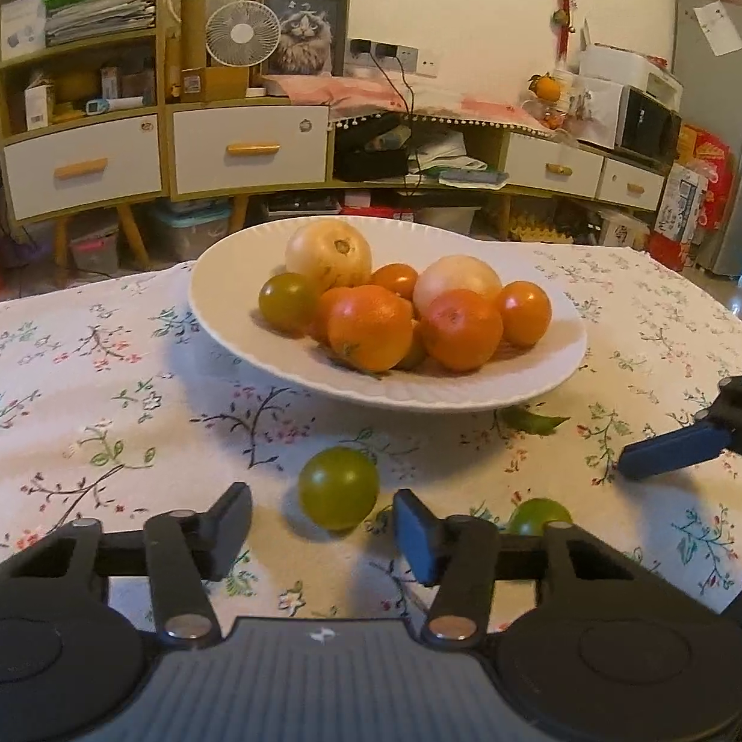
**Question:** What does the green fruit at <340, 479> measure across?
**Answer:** 1.1 inches wide.

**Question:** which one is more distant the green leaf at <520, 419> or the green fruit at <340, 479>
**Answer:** The green leaf lies farther out.

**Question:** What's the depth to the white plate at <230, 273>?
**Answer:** Roughly 9.3 inches.

